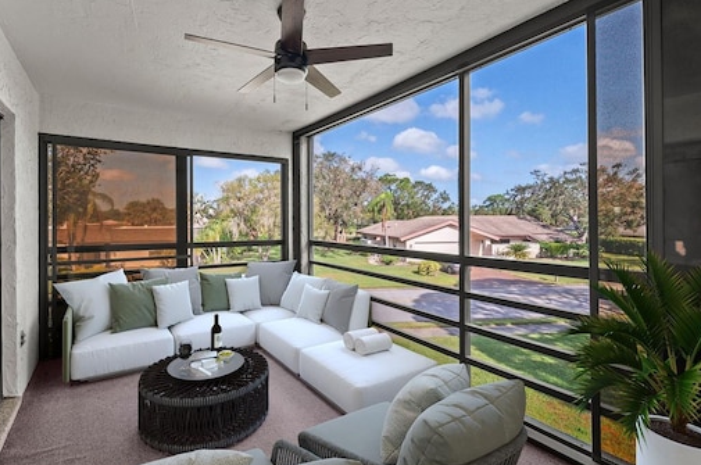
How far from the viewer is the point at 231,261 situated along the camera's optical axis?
4990 mm

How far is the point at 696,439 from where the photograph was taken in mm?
1729

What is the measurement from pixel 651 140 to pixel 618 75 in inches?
17.6

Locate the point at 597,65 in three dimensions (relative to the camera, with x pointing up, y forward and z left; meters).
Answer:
(1.01, 2.33, -1.47)

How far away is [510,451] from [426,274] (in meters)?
2.14

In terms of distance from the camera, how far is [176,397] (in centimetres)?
235

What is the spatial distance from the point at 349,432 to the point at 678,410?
4.73 ft

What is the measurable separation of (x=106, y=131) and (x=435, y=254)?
3882mm

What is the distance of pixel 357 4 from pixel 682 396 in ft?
8.20

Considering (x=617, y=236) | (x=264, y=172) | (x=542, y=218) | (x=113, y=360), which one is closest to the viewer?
(x=617, y=236)

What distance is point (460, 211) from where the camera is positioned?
3169 mm

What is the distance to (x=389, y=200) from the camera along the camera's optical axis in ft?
13.3

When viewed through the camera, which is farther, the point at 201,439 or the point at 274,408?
the point at 274,408

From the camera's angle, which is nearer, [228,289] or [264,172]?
[228,289]

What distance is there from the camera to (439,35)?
107 inches

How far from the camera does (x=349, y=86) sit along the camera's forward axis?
3680 millimetres

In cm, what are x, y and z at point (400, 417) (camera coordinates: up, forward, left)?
(-80, 164, -21)

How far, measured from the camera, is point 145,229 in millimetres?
4253

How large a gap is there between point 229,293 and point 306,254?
1.37 metres

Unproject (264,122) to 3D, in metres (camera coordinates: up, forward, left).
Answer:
(1.49, 4.81, 1.18)

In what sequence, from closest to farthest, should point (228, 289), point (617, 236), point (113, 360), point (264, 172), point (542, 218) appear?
point (617, 236), point (542, 218), point (113, 360), point (228, 289), point (264, 172)

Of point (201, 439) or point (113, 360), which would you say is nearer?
point (201, 439)

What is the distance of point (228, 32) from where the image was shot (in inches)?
97.9
